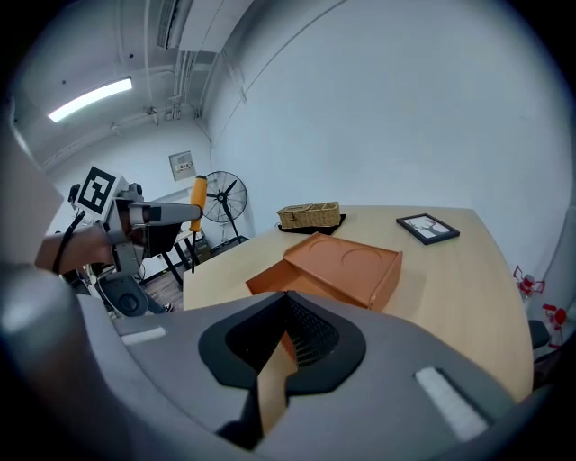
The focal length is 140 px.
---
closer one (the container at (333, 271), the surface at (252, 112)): the container at (333, 271)
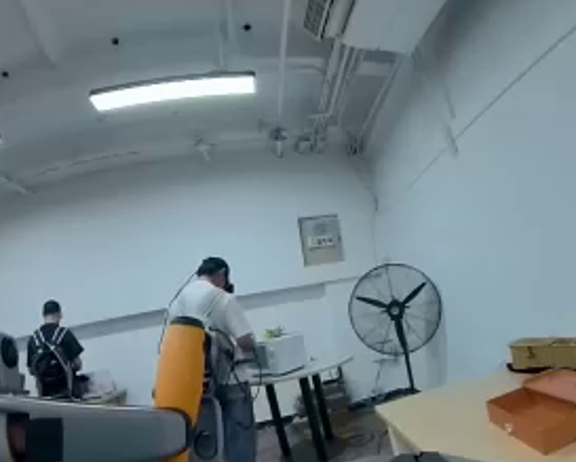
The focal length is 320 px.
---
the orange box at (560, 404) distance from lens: 17.2 inches
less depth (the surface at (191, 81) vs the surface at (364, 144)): the surface at (191, 81)
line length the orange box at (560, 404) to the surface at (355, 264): 124.3 inches
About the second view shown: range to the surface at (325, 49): 104.3 inches
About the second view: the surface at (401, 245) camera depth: 120.0 inches
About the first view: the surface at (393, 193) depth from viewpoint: 25.0 inches
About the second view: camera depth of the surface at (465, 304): 76.1 inches
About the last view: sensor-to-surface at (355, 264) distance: 141.3 inches
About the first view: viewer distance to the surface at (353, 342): 1.7 inches
